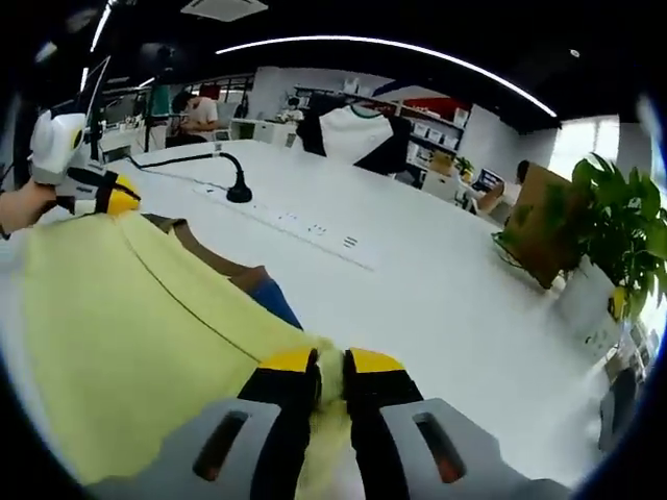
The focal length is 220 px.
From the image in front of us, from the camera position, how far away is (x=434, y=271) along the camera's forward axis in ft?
0.82

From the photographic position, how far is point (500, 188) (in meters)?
1.45

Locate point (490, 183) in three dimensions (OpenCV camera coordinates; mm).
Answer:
(2071, -850, 2206)

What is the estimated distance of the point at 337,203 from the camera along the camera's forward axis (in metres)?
0.36

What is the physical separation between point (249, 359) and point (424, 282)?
19.0cm

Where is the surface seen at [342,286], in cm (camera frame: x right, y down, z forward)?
(1.0, 3.2, 18.7)

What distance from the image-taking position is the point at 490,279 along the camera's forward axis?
0.889 ft

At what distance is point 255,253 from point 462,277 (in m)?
0.25

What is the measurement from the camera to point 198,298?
4.95 inches

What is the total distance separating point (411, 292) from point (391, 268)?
3.8 cm

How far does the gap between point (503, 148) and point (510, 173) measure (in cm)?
56.2

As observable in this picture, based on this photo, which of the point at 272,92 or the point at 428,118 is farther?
the point at 272,92

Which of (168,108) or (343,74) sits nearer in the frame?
(168,108)

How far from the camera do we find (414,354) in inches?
5.47

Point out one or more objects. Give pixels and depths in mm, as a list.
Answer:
- template (224, 266): 167 mm

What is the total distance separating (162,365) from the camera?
0.08 m

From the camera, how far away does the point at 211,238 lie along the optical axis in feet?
0.65

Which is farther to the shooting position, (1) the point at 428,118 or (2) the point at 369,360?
(1) the point at 428,118
